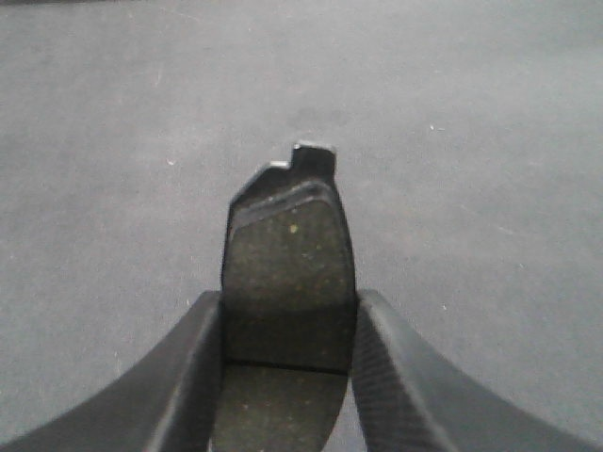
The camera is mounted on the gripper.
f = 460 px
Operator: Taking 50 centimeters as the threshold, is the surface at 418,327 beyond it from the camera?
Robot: No
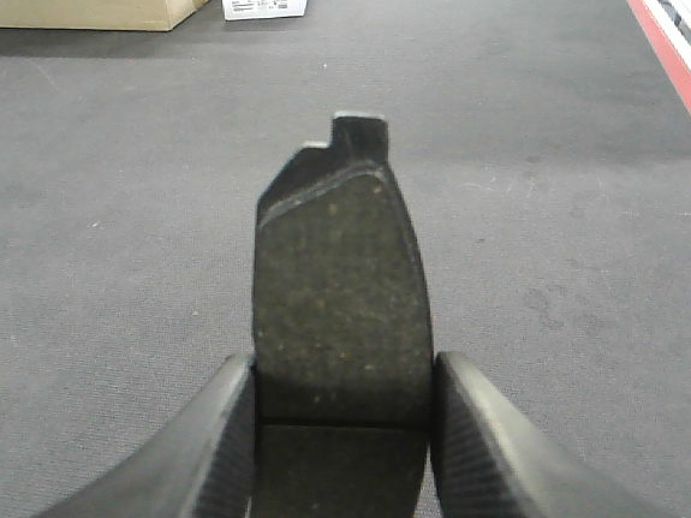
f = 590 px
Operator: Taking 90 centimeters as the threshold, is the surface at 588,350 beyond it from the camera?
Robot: No
